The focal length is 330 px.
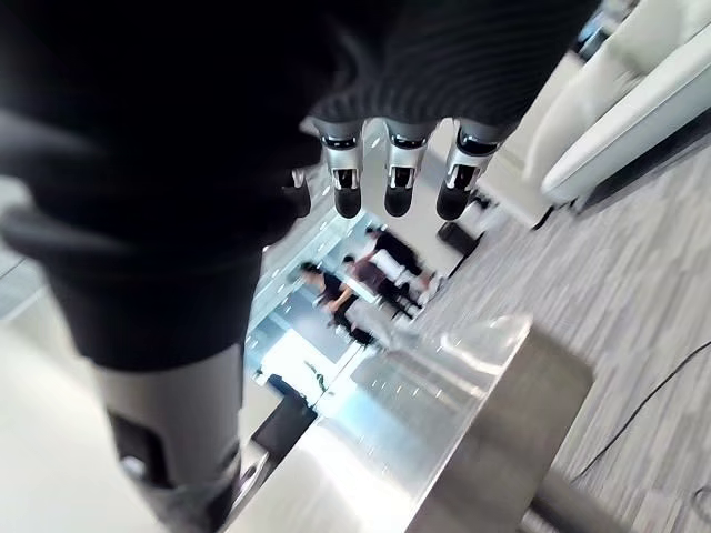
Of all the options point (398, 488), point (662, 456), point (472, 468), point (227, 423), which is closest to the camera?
point (227, 423)

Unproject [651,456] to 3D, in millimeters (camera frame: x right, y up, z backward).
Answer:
(749, -436, -810)

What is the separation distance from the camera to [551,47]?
0.067 metres

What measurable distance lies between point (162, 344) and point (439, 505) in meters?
0.156

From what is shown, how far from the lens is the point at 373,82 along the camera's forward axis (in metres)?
0.069

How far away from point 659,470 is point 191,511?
1116 mm

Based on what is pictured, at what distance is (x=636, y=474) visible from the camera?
2.661 ft

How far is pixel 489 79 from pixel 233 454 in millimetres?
111

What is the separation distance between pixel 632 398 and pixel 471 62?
120.1cm

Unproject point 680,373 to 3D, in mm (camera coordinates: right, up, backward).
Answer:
(870, -246, -862)

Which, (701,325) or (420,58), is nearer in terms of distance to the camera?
(420,58)

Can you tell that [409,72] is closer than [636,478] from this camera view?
Yes

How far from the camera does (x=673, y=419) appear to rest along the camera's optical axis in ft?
2.689

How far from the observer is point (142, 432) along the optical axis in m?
0.074

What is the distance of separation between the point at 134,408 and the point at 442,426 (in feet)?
0.712

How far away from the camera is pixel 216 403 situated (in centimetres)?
7.8

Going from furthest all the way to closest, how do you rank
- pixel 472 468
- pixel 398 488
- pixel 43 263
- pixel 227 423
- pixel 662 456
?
pixel 662 456 → pixel 398 488 → pixel 472 468 → pixel 227 423 → pixel 43 263

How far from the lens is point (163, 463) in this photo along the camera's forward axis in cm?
7.8

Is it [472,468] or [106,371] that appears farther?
[472,468]

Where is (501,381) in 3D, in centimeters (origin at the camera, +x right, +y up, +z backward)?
(8.7, -5.7, -18.7)

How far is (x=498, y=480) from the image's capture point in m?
0.167

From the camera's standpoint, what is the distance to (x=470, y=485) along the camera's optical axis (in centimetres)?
16.5

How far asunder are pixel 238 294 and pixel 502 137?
9.5cm
